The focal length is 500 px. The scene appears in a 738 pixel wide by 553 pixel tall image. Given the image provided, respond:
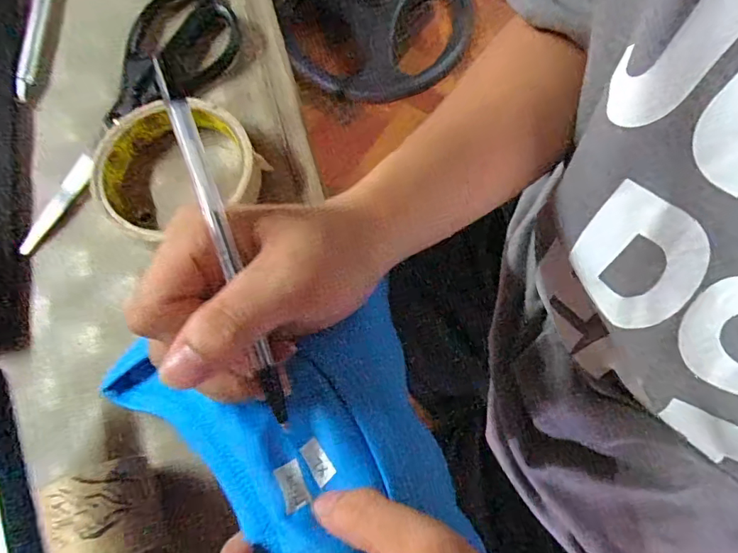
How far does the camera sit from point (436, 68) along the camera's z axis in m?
1.253

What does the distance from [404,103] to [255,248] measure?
1.153 meters

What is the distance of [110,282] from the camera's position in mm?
280

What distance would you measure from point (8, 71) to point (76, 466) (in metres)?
0.236

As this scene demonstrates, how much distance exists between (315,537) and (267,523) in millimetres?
20

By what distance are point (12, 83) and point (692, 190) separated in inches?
15.37

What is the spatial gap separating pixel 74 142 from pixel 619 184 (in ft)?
1.026

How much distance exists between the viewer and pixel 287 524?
0.199 meters

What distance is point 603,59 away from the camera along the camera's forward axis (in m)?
0.261

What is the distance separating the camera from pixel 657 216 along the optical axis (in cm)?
25.2

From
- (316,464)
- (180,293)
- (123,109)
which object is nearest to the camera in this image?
(180,293)

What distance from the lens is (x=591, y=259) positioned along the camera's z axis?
28.2 centimetres

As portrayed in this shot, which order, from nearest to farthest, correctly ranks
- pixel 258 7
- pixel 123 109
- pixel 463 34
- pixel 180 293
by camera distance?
pixel 180 293 < pixel 123 109 < pixel 258 7 < pixel 463 34

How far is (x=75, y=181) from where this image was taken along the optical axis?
0.964ft

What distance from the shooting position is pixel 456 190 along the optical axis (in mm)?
259

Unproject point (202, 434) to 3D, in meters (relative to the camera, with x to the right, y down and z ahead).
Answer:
(-0.072, 0.069, 0.219)

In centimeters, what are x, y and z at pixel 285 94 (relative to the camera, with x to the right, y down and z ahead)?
(-5.2, -11.4, 31.9)

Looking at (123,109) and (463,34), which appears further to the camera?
(463,34)

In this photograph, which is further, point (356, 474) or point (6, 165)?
point (6, 165)

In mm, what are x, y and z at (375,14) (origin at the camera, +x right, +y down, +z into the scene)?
(17, -657, 1265)

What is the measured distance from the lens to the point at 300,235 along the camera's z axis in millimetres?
192

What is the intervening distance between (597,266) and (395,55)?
1149mm

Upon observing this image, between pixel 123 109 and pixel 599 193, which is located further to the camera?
pixel 123 109
